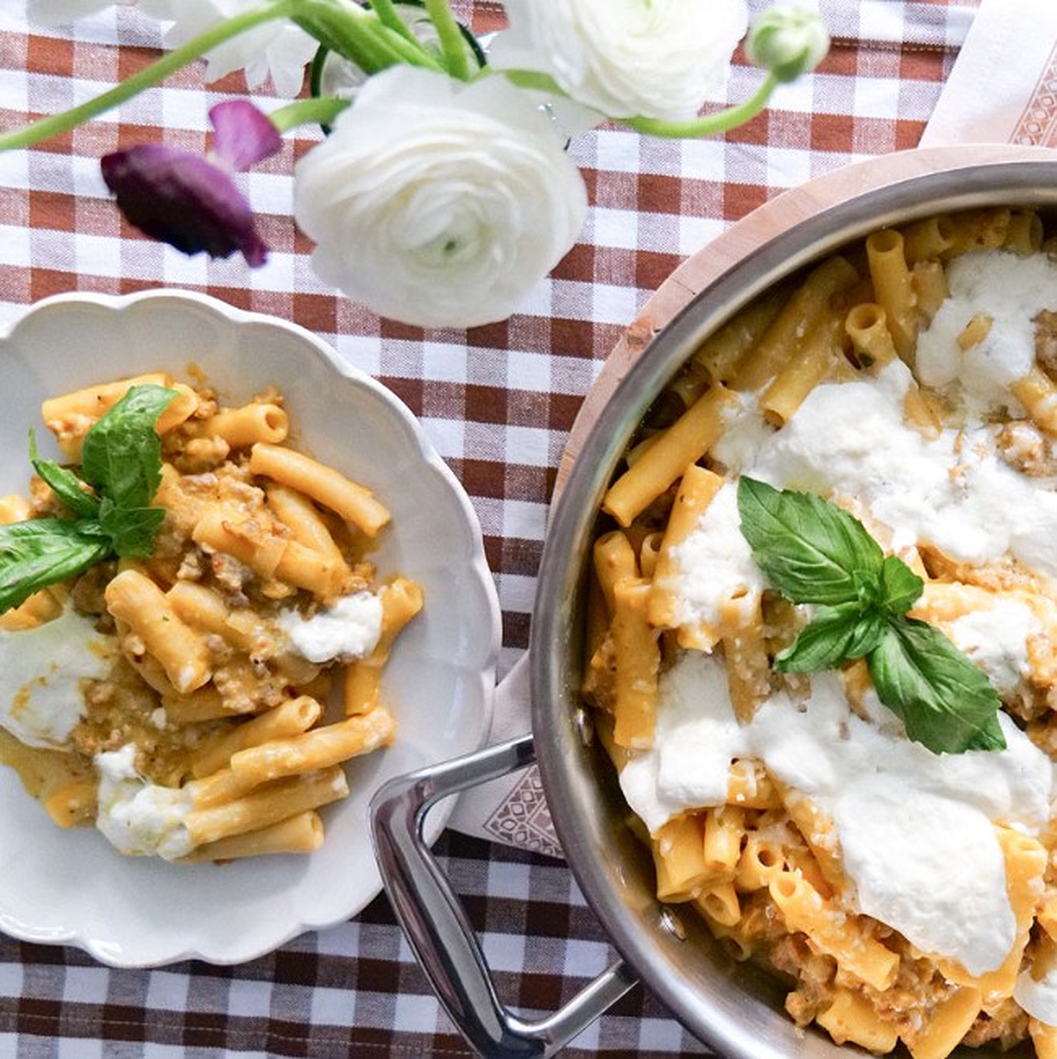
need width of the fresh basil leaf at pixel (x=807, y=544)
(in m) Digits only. 0.033
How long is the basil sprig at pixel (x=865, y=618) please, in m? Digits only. 0.117
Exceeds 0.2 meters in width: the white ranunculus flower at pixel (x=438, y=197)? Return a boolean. false
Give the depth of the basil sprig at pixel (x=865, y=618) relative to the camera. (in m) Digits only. 0.677
